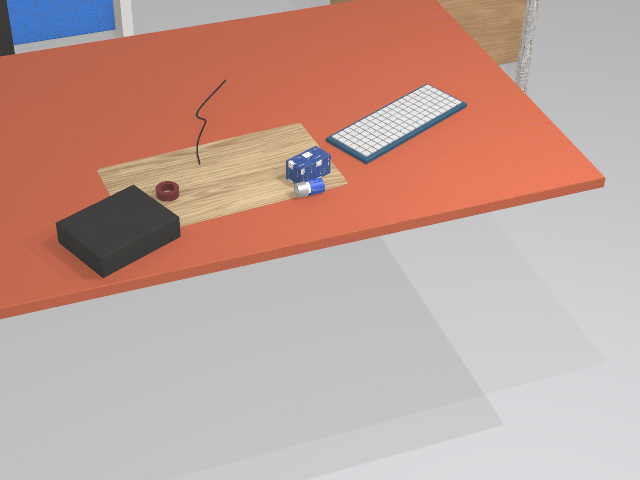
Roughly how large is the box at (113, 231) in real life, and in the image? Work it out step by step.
True size ≈ 20.8 cm
Edges: (73, 253), (162, 206)
Size in pixels = sqrt((162 - 73)^2 + (253 - 206)^2) = 101 px
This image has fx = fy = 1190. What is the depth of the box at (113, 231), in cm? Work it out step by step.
Depth = focal length * true size / size in pixels = 1190 * 20.8 / 101 = 245.1 cm
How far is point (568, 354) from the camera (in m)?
3.582
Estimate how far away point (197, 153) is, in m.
2.724
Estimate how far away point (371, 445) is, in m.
3.283
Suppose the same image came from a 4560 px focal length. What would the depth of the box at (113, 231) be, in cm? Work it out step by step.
Depth = focal length * true size / size in pixels = 4560 * 20.8 / 101 = 939.1 cm
